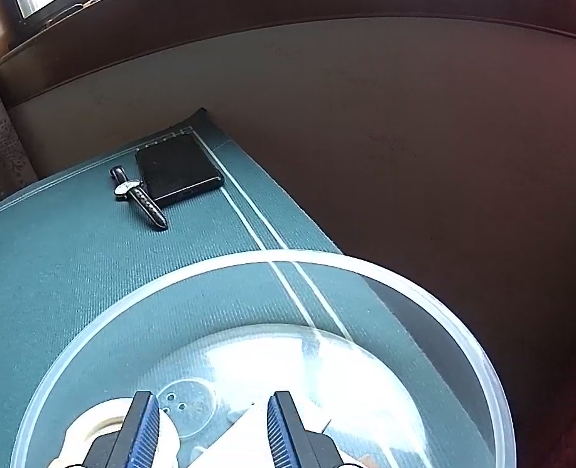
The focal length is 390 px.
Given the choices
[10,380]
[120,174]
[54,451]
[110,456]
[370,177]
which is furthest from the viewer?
[370,177]

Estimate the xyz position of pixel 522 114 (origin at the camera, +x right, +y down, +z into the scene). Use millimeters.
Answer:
(301, -162, 409)

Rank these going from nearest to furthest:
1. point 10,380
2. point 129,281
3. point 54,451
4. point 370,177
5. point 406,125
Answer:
point 54,451, point 10,380, point 129,281, point 406,125, point 370,177

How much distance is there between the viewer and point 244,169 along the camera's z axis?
39.5cm

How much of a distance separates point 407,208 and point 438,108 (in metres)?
0.153

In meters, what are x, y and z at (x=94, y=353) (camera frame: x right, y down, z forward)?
(-0.107, 0.065, 0.188)

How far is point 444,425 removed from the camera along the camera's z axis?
6.26 inches

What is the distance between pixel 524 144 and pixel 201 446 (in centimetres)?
49.7

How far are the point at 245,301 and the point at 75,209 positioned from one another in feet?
0.916

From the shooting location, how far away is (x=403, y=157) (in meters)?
0.503

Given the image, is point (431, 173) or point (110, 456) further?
point (431, 173)

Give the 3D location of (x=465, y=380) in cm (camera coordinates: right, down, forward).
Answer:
(8.6, 6.3, 15.8)

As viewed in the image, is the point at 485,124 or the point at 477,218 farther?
the point at 477,218

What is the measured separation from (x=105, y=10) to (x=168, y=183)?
347mm

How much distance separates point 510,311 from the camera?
0.567 metres

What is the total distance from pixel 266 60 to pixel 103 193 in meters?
0.271

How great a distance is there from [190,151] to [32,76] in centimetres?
43.7

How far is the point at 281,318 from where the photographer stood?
228mm

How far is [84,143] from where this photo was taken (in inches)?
25.45

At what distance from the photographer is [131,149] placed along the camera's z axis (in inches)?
20.34

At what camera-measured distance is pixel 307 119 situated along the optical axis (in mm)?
515

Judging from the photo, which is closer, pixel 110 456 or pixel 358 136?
pixel 110 456

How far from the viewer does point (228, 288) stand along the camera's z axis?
0.749 ft
